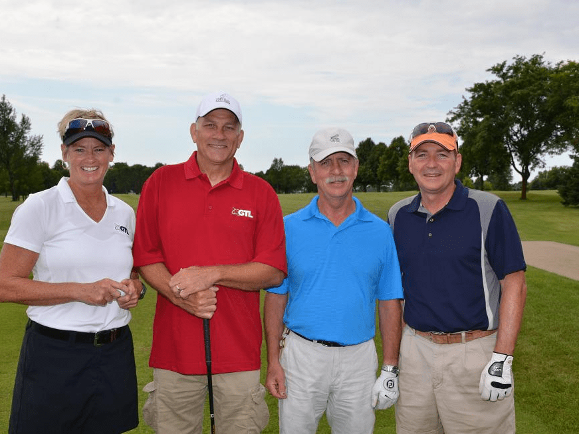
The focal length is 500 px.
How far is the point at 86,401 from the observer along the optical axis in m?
3.37

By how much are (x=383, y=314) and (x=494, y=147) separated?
4804cm

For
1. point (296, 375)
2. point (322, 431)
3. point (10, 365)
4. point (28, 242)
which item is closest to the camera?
point (28, 242)

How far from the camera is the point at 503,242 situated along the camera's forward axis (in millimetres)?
3620

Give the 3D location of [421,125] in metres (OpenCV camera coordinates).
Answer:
(1.05, -0.73, 3.99)

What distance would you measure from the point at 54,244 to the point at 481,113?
170ft

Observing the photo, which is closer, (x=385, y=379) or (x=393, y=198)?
(x=385, y=379)

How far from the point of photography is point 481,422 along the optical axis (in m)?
3.66

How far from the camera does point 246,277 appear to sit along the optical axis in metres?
3.34

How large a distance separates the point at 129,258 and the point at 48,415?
112 centimetres

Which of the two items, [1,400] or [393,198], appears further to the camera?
[393,198]

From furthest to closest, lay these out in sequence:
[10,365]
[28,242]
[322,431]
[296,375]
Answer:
1. [10,365]
2. [322,431]
3. [296,375]
4. [28,242]

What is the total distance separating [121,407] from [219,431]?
719 mm

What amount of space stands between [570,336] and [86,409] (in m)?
7.72

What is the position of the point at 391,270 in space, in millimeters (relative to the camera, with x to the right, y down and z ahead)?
(774, 410, 3813)

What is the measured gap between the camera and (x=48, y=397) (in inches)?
128

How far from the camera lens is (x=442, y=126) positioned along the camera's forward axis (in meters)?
3.93

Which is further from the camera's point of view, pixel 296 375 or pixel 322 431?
pixel 322 431

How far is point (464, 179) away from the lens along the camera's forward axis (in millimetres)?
70700

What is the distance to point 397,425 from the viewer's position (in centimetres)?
391

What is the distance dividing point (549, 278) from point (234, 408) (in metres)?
11.0

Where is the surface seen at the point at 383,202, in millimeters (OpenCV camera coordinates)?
(8373, -1297, 44462)

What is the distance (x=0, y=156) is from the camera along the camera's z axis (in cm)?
7044
